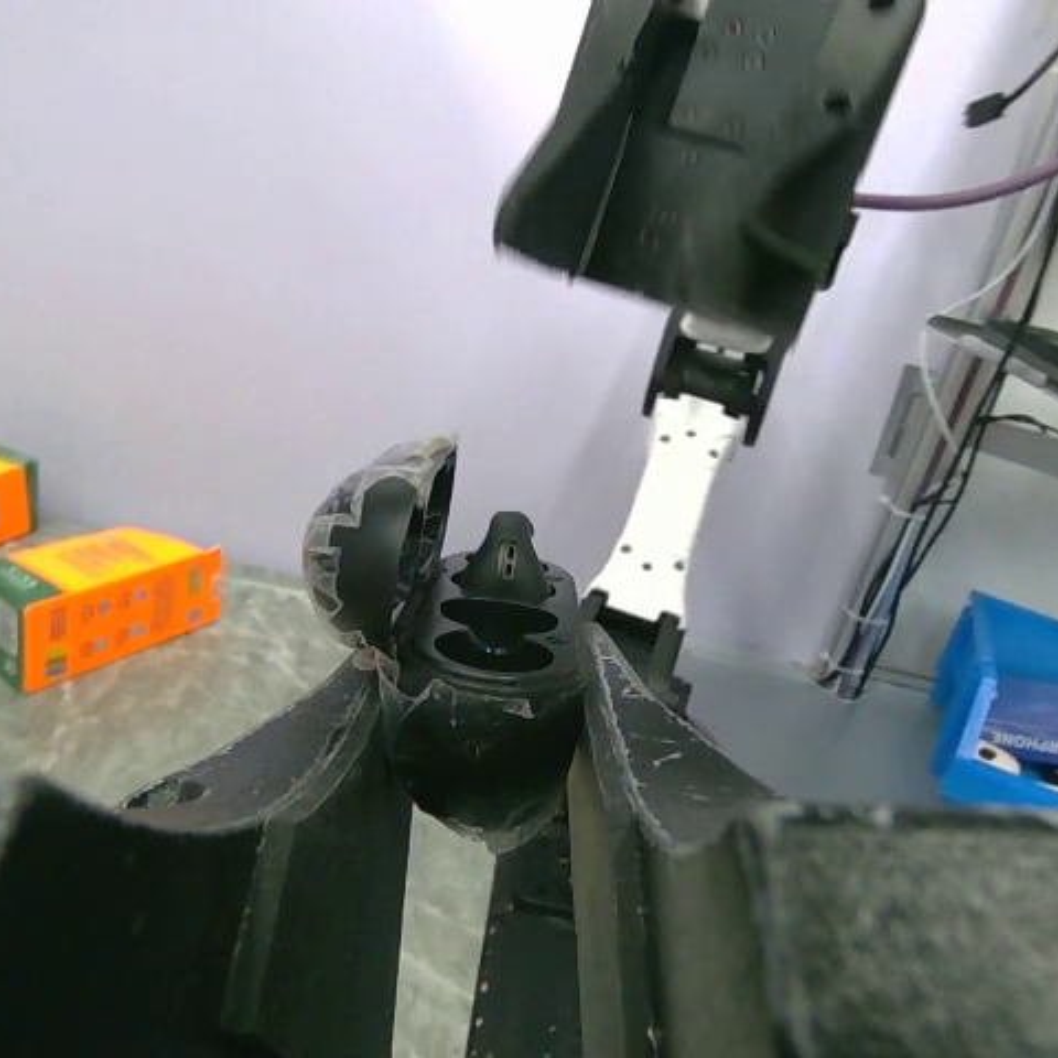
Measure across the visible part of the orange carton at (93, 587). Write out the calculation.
True size ≈ 9.4 cm
Edges: (79, 536), (113, 659)
Size in the image = √((113 - 79)² + (659 - 536)²) = 128 px
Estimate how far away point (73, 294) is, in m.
0.774
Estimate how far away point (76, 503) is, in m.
0.850
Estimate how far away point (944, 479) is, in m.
0.746
